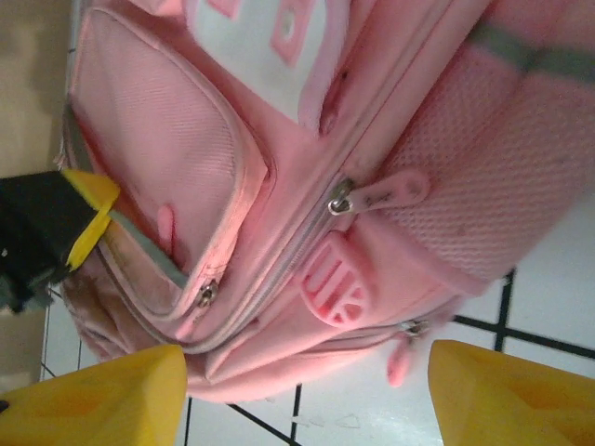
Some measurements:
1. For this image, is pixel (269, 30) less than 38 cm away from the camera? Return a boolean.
True
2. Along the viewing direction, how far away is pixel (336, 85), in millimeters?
Around 145 mm.
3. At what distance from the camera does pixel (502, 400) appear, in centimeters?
6.2 cm from the camera.
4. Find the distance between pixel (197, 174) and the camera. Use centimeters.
Its depth is about 19.4 cm.
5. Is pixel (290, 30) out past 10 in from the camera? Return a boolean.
False
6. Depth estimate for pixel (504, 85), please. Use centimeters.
Pixel (504, 85) sits about 12.2 cm away.
